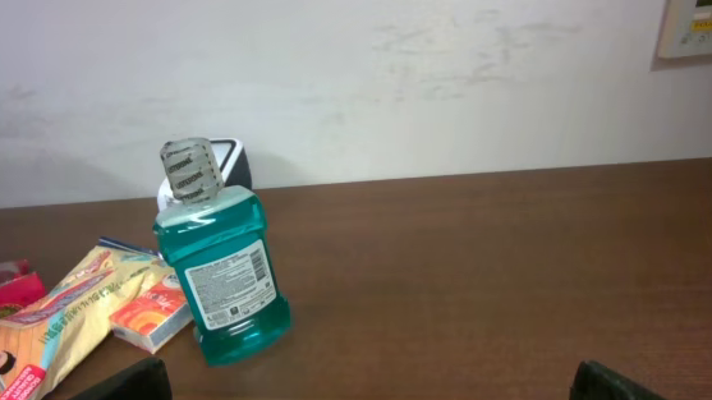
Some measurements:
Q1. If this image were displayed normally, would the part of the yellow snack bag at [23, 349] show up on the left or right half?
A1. left

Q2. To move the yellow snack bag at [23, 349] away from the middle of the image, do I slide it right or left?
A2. left

